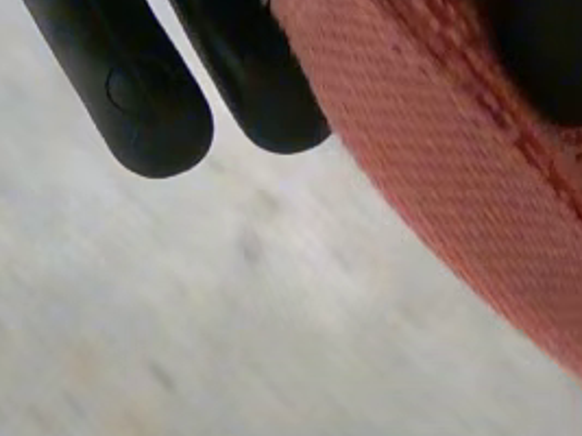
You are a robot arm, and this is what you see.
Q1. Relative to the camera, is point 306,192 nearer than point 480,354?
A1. No

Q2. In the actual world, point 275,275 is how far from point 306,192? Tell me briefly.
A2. Point 275,275 and point 306,192 are 0.068 m apart.

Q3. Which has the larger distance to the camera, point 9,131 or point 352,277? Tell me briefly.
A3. Depth comparison of point 9,131 and point 352,277: the farther is point 9,131.

